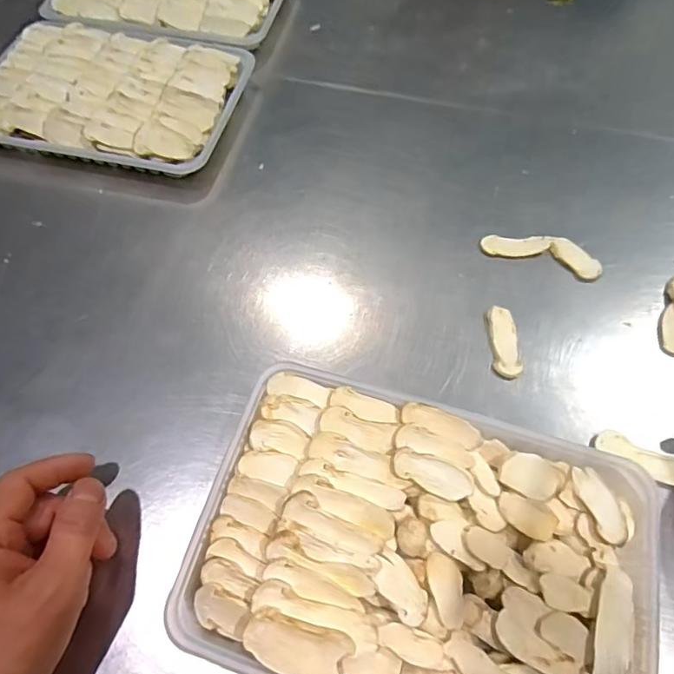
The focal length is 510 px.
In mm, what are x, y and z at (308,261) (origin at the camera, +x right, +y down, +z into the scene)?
(-24, -63, 416)

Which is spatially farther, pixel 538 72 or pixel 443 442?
pixel 538 72

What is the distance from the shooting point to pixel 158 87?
0.429 meters

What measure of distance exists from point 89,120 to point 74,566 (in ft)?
1.111

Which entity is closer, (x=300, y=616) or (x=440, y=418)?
(x=300, y=616)

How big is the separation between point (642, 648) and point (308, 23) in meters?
0.565

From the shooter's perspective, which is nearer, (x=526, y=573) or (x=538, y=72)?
(x=526, y=573)

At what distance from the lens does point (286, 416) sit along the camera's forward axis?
0.979ft

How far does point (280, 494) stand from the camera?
28.0 centimetres

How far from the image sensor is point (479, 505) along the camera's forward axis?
0.286 metres

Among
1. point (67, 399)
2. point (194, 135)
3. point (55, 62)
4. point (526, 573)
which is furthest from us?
point (55, 62)

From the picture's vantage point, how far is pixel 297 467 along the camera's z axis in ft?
0.931

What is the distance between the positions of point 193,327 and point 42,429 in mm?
115

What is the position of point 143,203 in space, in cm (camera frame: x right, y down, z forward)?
(-15.9, -11.0, 40.9)

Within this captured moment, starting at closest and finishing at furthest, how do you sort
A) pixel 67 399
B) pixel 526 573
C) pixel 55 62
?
1. pixel 526 573
2. pixel 67 399
3. pixel 55 62

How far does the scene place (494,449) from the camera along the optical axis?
0.995ft

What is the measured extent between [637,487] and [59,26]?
0.608 m

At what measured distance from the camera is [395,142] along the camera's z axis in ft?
1.510

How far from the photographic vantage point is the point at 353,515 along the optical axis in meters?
0.273

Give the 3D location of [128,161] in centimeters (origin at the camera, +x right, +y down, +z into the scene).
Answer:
(-17.3, -14.5, 41.0)

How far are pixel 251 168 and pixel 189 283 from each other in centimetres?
11.8

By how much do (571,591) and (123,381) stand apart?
0.292m

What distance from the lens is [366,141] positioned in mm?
455
